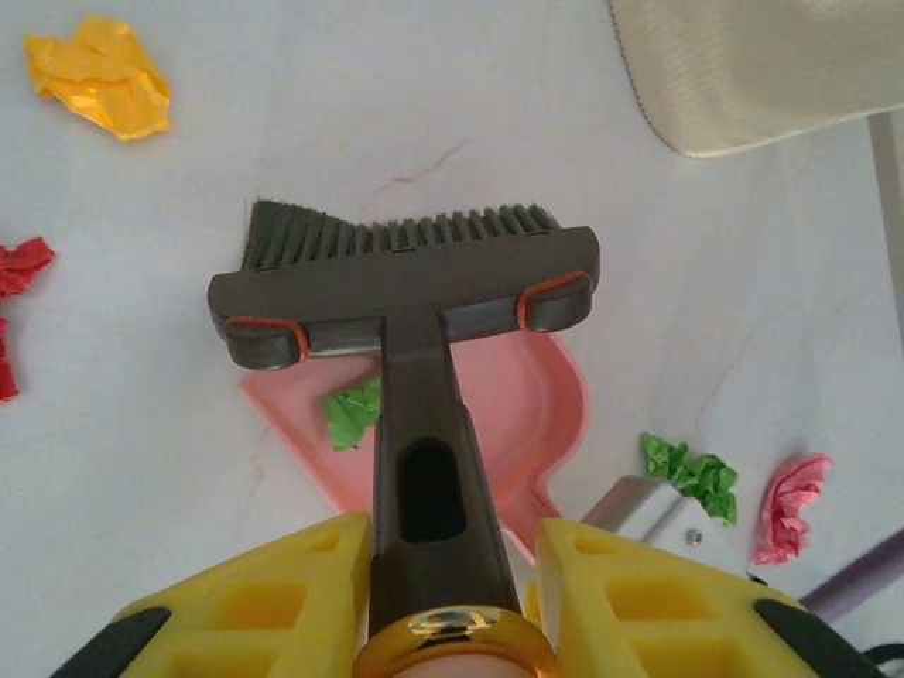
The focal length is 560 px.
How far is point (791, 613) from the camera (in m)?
0.063
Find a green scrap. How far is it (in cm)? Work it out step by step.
Pixel: (704, 479)
Opposite edges: (641, 437), (735, 500)
Apparent size = √((735 - 641)² + (500 - 437)²) = 113 px
Physical size ≈ 7.3 cm
Distance = focal length × physical size / apparent size = 560 × 7.3 / 113 = 36.2 cm
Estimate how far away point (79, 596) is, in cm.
22.3
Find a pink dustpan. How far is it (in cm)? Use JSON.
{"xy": [519, 377], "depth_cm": 31.7}
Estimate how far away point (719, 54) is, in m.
0.299
